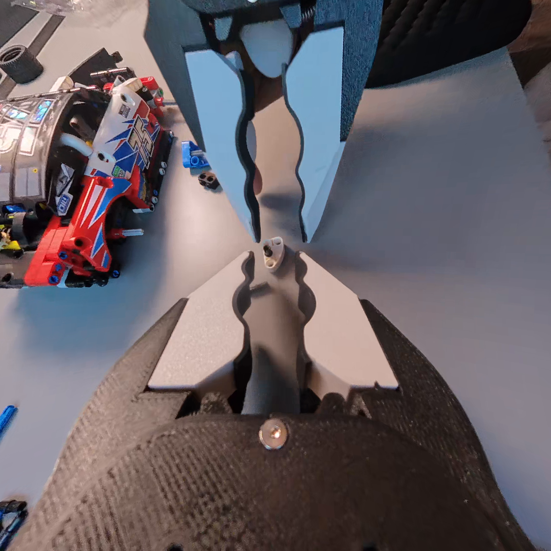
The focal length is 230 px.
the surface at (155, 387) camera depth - 0.063 m
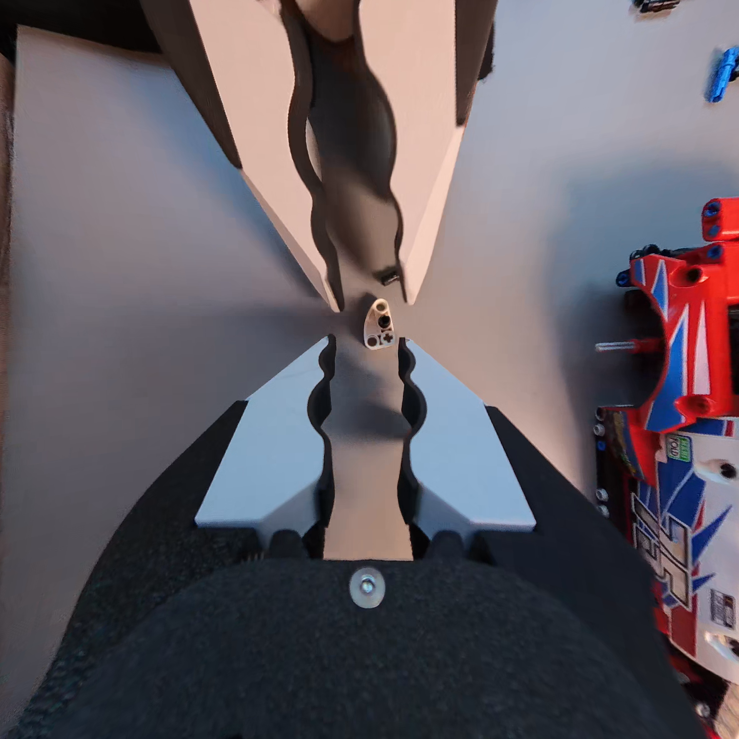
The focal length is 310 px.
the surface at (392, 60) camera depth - 0.086 m
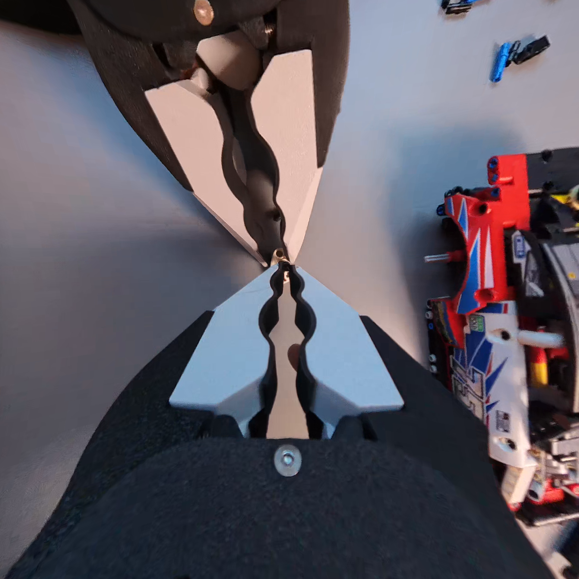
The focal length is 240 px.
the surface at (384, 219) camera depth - 0.176 m
